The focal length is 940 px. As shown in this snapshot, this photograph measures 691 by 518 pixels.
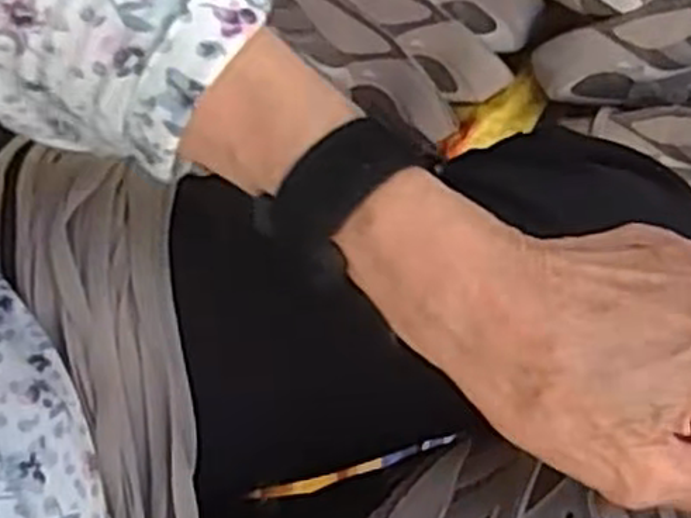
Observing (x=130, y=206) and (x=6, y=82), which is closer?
(x=6, y=82)

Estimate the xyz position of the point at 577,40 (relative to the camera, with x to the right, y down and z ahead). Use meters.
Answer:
(0.185, -0.174, 0.741)

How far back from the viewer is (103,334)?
0.38 metres

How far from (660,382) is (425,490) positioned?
143 mm

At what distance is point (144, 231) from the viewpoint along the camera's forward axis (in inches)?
15.41

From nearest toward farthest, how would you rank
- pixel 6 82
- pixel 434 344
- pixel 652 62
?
pixel 434 344, pixel 6 82, pixel 652 62

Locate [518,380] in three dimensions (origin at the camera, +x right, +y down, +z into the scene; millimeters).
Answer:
(49, 34, 260)

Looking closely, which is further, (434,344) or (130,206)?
(130,206)

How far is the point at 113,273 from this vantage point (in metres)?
0.38

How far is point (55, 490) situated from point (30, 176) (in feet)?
0.45

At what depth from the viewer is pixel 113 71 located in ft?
0.94

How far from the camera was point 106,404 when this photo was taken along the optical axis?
377mm

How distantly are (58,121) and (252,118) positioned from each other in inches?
3.55

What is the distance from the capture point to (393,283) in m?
0.27

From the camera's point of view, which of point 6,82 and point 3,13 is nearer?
point 3,13

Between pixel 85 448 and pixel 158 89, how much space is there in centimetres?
14.3

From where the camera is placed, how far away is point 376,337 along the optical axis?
49.2 centimetres

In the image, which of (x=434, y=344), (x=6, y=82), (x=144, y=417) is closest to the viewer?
(x=434, y=344)

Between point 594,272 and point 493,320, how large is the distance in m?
0.04

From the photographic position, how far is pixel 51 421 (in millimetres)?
347

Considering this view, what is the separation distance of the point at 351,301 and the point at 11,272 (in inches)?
6.60

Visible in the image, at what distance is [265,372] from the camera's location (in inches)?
19.83

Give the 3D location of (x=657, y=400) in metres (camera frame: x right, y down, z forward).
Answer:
(0.090, 0.041, 0.258)
